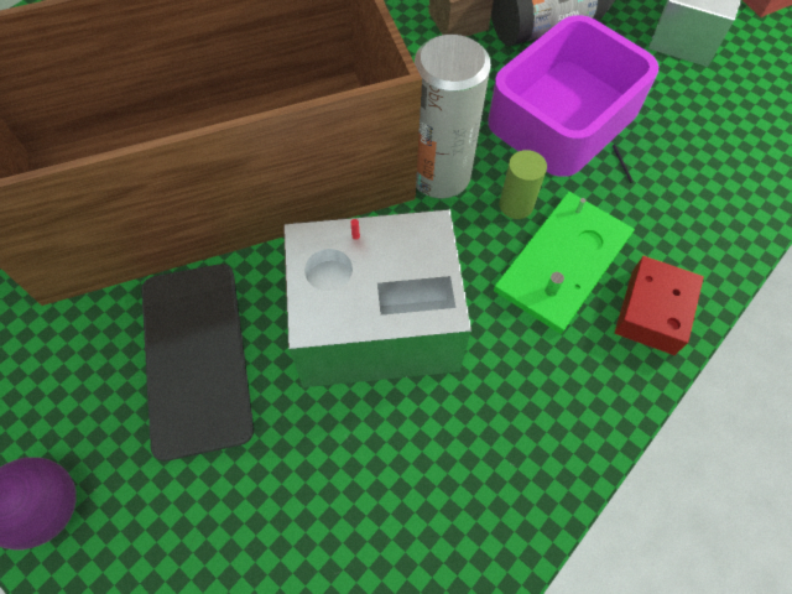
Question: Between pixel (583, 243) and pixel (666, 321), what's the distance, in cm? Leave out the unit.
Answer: 9.4

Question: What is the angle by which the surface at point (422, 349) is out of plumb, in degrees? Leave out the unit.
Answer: 0

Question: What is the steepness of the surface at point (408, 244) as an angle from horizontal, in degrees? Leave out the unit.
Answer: 0

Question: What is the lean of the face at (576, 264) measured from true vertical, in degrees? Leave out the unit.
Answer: 90

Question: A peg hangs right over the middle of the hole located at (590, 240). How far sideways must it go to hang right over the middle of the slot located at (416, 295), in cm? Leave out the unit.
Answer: 16.9

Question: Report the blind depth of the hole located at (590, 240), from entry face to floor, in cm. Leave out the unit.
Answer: 0.4

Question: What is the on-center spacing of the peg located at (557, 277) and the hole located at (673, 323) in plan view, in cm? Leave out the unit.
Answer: 9.0

